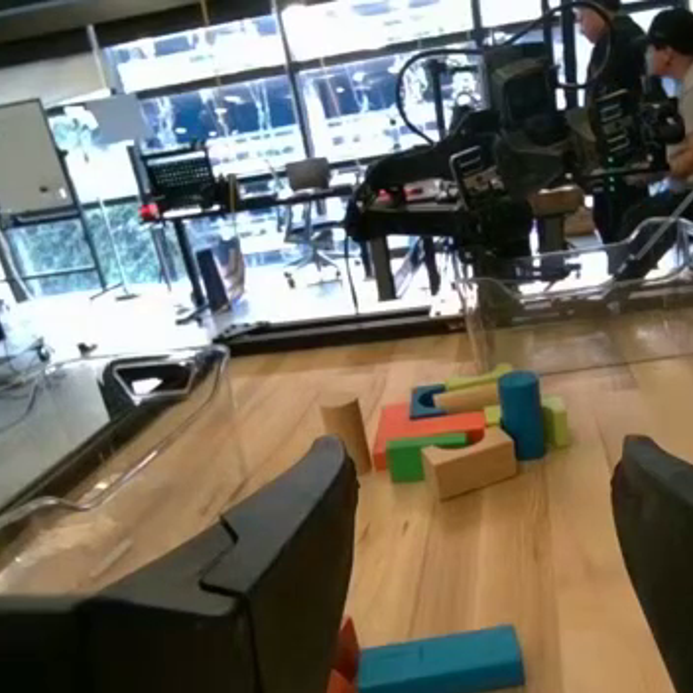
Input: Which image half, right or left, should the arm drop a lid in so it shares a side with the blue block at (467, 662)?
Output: right
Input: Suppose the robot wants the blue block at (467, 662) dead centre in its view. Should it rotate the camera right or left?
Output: right
